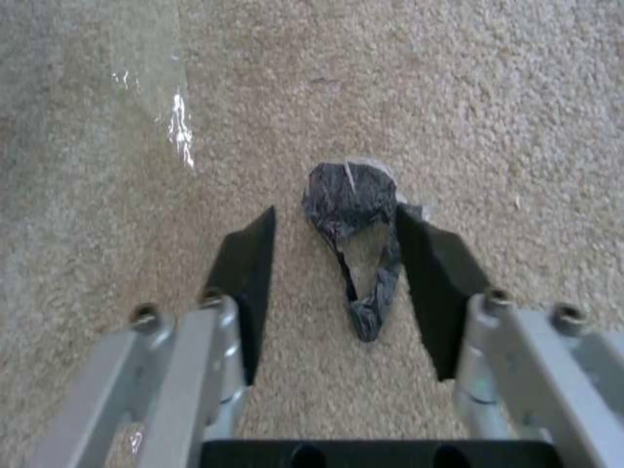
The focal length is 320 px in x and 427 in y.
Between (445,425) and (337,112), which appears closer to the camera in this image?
(445,425)

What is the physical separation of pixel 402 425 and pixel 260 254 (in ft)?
0.283

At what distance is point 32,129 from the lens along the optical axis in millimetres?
169

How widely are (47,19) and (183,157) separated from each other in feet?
0.367

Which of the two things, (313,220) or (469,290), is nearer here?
(469,290)

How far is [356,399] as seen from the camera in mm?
138

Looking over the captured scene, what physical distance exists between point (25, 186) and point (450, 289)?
0.203 meters

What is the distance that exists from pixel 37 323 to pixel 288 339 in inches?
4.68

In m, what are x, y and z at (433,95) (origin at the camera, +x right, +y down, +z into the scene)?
(0.064, -0.056, 0.166)

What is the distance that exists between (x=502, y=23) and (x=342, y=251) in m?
0.133

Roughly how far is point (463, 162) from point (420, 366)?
78mm

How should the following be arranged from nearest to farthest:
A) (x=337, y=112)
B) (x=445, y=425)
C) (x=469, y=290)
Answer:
1. (x=469, y=290)
2. (x=445, y=425)
3. (x=337, y=112)

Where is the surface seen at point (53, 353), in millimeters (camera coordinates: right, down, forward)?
(-120, 40, 146)

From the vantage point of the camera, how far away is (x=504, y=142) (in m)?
0.159

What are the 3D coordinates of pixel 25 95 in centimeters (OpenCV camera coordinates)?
(-15.8, -5.9, 17.4)

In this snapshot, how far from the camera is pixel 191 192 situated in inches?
6.27

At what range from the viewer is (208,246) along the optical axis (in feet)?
0.503

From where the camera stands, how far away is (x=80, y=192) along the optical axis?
16.1cm

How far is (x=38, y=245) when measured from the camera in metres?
0.156

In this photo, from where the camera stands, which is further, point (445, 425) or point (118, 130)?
point (118, 130)

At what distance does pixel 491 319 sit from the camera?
2.95 inches

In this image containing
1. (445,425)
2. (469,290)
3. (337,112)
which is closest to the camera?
(469,290)

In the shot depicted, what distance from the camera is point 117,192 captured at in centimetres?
16.1
